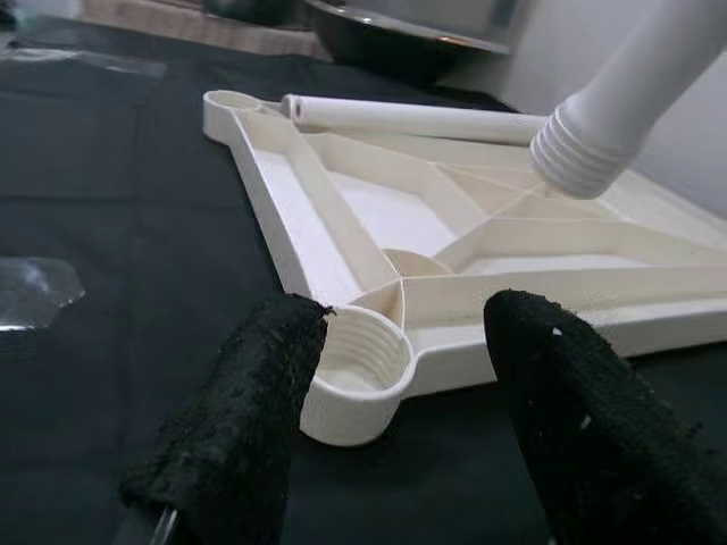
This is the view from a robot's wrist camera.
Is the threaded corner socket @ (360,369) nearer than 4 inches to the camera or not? Nope
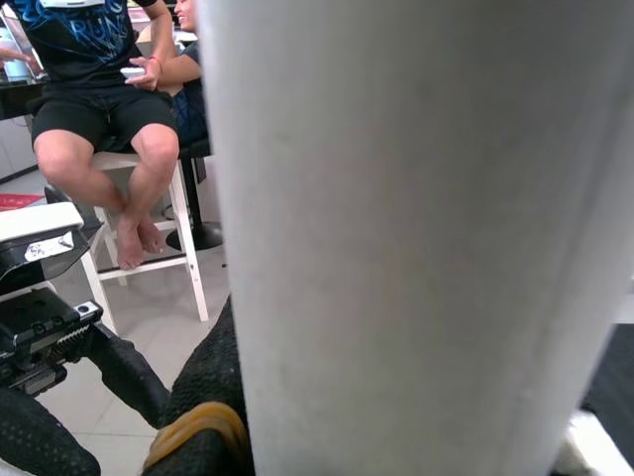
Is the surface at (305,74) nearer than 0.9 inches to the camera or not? Nope
